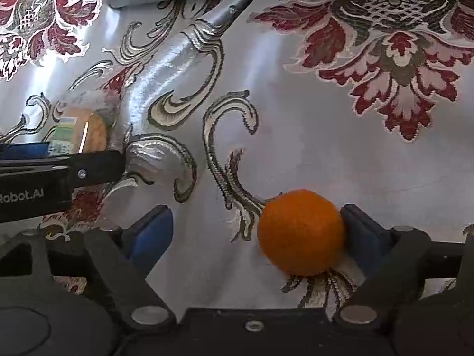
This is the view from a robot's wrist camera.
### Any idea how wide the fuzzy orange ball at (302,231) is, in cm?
About 3.3 cm

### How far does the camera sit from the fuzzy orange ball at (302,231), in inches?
About 4.8 in

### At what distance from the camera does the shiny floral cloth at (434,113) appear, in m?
About 0.156 m

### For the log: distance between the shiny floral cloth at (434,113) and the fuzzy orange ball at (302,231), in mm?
About 89 mm

